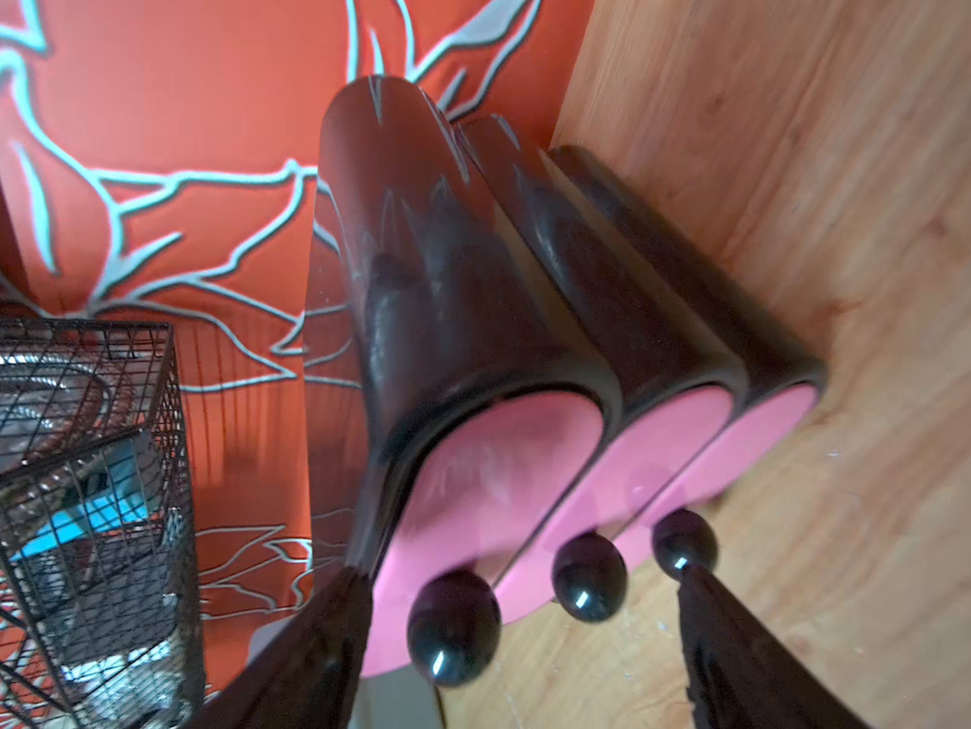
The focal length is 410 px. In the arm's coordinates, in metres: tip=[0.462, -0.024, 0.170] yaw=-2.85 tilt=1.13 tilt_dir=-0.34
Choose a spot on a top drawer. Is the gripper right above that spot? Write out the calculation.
Top drawer: pixel (452, 630)
Spot straight below the gripper: (838, 506)
Gap right in the picture ≈ -0.040 m
Gap up in the picture ≈ -0.026 m
Picture right, in the arm's axes = (cos(yaw), sin(yaw)) = (cos(-2.85), sin(-2.85)) = (-0.958, -0.287)
Picture up, in the arm's axes = (-sin(yaw), cos(yaw)) = (0.287, -0.958)
Move = gap right × picture right + gap up × picture up = -0.040 × (-0.958, -0.287) + (-0.026) × (0.287, -0.958) = (0.031, 0.036) m
Goal = tip + move = (0.462, -0.024) + (0.031, 0.036) = (0.493, 0.012) m
Length of the move = √(0.031² + 0.036²) = 0.048 m
Lined up (within 0.02 m)? 0.048 ≥ 0.02, so no
